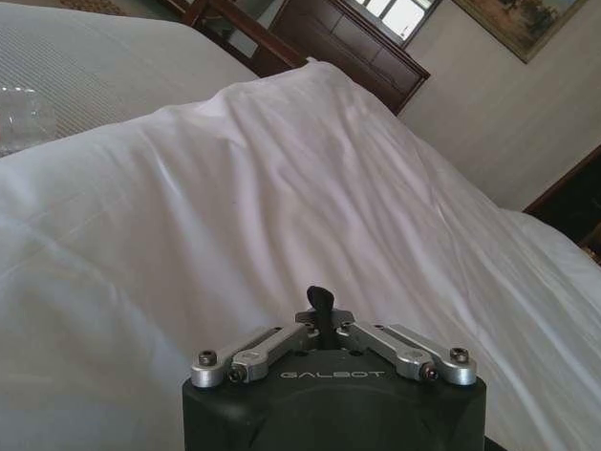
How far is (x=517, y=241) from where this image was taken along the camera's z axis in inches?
41.56

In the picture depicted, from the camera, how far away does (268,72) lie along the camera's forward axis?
2.735 m

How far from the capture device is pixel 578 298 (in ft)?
2.848

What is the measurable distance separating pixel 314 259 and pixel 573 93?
371.3 cm

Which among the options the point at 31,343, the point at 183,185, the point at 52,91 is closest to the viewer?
the point at 31,343

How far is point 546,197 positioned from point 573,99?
0.821m

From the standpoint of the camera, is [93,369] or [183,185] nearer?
[93,369]

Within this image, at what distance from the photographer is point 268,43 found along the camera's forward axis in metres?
1.428

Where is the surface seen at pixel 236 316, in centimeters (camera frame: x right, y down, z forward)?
(-3.2, 4.6, 19.0)

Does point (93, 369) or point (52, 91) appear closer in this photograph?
point (93, 369)

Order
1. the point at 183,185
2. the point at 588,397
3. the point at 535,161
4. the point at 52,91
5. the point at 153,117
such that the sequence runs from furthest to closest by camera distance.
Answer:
the point at 535,161, the point at 52,91, the point at 588,397, the point at 153,117, the point at 183,185

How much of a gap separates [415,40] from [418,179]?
2.801 meters

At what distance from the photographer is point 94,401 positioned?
0.375ft

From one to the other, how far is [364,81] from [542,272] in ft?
7.477

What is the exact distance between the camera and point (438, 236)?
1.758 feet

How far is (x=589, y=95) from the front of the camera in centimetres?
304.0

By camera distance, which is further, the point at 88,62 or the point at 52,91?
the point at 88,62

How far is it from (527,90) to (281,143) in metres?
3.425

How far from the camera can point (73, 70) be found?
0.629 metres

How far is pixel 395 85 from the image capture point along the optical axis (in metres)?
2.810

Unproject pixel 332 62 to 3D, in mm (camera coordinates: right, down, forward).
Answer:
(235, -1210, 2811)

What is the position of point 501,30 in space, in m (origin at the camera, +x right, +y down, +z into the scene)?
(1.570, -1.530, 2.950)

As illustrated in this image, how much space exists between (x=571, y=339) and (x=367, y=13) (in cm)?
305.4
